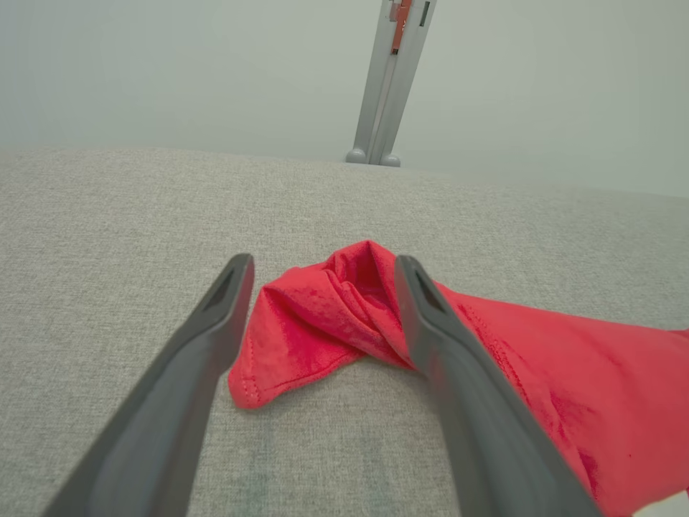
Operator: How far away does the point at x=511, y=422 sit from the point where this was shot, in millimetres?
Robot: 62mm
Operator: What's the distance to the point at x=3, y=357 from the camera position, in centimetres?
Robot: 16cm
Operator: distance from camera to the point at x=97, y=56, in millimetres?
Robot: 522mm
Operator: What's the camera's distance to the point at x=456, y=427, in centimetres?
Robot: 7cm
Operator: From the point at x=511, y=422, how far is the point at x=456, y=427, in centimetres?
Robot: 1cm
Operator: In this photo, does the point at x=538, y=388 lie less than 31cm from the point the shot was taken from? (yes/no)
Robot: yes
